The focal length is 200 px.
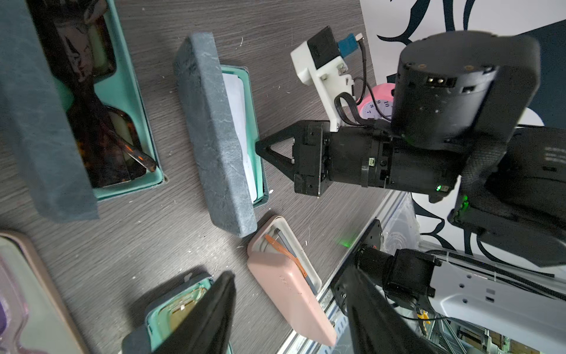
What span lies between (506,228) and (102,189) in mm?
296

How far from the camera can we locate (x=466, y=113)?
0.394ft

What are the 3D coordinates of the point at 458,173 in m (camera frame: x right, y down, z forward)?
(0.131, 0.002, 0.152)

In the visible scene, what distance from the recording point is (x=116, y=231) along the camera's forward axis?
181 millimetres

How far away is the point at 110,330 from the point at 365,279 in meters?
0.236

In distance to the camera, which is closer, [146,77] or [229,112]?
[229,112]

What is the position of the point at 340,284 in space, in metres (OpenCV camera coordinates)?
(0.103, 0.208, 0.386)

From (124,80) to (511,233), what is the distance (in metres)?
0.312

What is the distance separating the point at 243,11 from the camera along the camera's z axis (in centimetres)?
25.2

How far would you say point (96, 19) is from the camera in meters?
0.158

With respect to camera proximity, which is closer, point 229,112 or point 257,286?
point 229,112

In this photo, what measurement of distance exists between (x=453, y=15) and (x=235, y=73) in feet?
1.499

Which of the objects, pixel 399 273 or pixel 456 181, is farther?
pixel 399 273

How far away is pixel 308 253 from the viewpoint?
344 mm

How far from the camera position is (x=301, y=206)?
0.332 meters

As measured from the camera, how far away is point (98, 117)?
15.5 centimetres

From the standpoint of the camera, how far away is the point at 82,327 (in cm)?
16.8

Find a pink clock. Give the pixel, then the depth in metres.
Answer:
[383, 93], 0.365 metres
